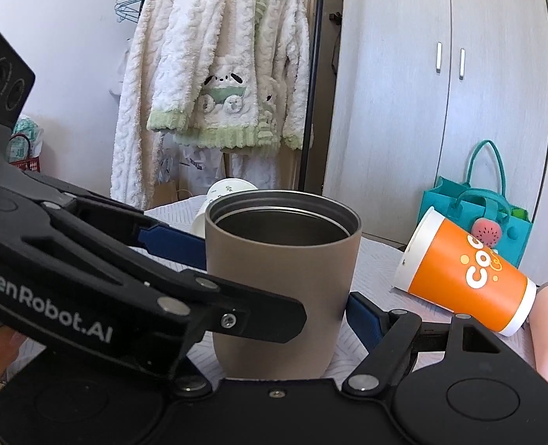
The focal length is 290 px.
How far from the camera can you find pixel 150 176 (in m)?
0.891

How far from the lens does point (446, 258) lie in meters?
0.216

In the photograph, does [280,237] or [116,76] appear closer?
[280,237]

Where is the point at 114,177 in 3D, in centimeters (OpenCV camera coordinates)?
(-50.5, -14.6, 82.1)

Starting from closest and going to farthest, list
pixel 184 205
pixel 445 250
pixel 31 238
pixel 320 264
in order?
pixel 31 238 < pixel 320 264 < pixel 445 250 < pixel 184 205

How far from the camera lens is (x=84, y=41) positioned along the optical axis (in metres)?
0.914

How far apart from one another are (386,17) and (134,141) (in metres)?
0.858

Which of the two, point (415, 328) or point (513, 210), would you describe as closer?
point (415, 328)

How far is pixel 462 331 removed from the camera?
0.071 metres

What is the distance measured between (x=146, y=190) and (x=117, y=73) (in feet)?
2.347

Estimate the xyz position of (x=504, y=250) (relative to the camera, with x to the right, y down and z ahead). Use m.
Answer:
(0.537, 0.059, 0.520)

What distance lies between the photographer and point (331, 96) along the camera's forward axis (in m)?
1.053

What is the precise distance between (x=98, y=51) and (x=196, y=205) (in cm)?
117.7

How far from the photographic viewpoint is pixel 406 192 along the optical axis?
80.6 centimetres

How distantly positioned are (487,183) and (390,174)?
0.302 metres

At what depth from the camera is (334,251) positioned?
0.106m

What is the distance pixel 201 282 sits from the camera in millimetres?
80

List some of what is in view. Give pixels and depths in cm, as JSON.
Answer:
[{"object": "fluffy white cardigan", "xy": [217, 76], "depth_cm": 63.9}]
